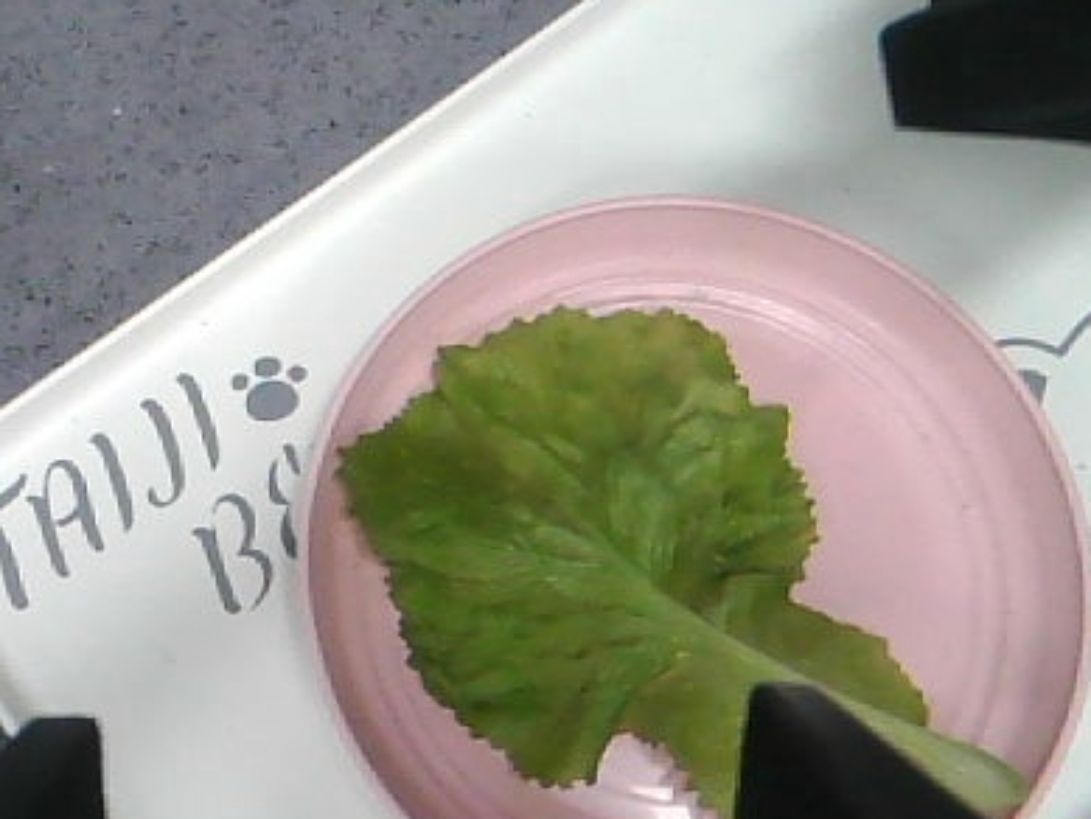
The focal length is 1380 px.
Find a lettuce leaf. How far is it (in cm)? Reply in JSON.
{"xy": [587, 514], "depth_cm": 36.1}
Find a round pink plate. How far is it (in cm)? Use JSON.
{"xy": [954, 545], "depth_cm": 37.6}
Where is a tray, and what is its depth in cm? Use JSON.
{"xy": [99, 545], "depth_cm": 37.8}
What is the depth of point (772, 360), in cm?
39.3
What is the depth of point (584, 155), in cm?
41.5
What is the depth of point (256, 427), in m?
0.390
